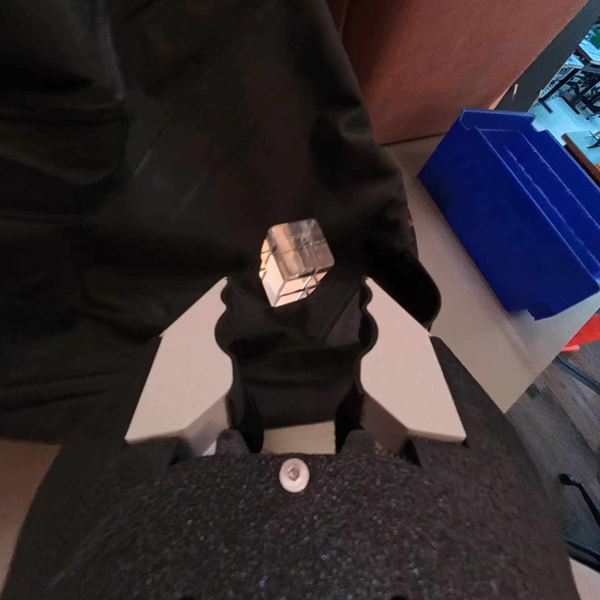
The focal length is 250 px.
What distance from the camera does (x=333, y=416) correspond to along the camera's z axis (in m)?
0.18

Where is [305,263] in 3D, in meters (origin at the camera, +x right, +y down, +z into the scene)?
(0.004, -0.025, 0.170)

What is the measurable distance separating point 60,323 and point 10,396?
0.04m

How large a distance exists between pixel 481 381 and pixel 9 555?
41.9 cm

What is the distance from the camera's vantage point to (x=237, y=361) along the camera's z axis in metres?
0.18

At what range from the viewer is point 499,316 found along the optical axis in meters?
0.36

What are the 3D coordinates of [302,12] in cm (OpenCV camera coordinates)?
(0.2, -18.0, 15.7)

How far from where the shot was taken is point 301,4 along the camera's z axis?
0.15 meters

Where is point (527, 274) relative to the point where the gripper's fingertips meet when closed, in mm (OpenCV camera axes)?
(298, -19, 177)

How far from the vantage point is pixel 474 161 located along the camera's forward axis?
0.34m

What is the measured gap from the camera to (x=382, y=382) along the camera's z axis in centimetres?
7.3

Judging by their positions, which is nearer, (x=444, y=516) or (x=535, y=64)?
(x=444, y=516)

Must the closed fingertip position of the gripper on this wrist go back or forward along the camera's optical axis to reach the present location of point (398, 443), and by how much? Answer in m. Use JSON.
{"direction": "back", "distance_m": 0.087}

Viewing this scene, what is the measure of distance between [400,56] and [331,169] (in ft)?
0.60

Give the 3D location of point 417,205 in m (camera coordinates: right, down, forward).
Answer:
(0.187, -0.150, 0.398)

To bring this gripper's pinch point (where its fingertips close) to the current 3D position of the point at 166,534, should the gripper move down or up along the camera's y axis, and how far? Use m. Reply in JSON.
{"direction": "down", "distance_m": 0.054}

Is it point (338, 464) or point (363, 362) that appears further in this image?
point (363, 362)

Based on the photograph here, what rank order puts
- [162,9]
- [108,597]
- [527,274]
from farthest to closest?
[527,274], [162,9], [108,597]

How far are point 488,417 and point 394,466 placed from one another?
0.106ft

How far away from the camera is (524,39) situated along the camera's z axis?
1.151 feet

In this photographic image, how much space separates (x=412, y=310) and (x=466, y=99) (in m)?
0.42

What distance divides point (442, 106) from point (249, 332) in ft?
1.56

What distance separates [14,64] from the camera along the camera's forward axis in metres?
0.08

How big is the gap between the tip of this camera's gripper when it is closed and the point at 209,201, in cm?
8.9

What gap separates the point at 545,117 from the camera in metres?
4.02

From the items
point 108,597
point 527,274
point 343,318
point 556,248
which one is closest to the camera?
point 108,597

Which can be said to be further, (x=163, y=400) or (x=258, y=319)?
(x=258, y=319)
